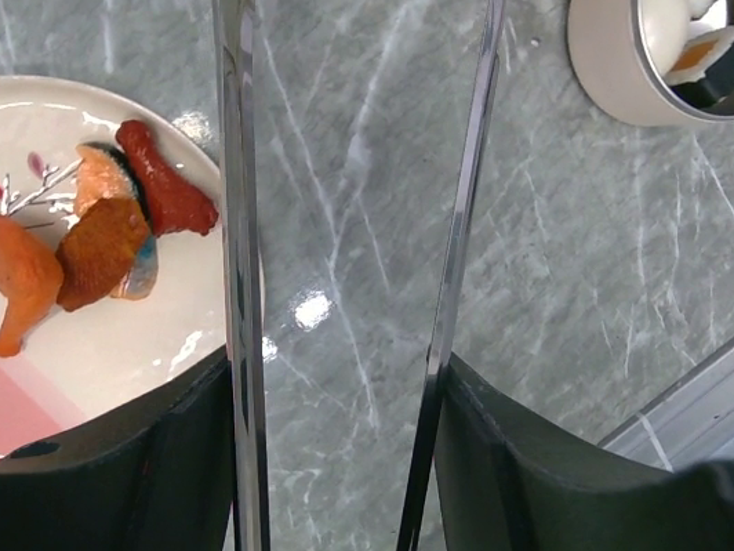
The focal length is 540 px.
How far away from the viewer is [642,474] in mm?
66

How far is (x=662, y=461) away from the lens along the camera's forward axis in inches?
15.52

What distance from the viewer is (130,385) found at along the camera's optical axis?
0.949 feet

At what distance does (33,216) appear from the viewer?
26.2 cm

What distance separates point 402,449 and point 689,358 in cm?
21.7

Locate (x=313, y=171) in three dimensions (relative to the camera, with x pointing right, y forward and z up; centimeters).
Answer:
(-2.9, 29.7, 5.6)

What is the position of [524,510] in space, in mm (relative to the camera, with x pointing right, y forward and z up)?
(18, 62, -27)

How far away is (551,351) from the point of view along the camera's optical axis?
1.165 ft

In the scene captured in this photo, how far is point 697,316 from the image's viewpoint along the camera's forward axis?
1.239 ft

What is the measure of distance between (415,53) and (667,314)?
0.24 meters

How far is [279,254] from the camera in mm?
302

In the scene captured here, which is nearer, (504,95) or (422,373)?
(504,95)

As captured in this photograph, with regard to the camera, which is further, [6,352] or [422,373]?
[422,373]

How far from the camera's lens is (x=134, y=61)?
10.50 inches

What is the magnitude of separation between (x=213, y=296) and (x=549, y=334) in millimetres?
213

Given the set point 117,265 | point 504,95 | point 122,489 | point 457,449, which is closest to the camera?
point 122,489

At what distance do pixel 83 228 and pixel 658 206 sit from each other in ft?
1.11

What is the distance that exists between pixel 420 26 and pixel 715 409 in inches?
13.47

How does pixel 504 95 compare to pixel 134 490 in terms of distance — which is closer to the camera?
pixel 134 490

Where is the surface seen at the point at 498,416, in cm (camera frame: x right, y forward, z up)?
(2.3, 9.3, -2.4)

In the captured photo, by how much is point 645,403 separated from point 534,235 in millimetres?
157

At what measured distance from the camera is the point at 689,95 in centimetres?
30.3

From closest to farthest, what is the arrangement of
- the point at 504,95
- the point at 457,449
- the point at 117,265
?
the point at 457,449 → the point at 117,265 → the point at 504,95
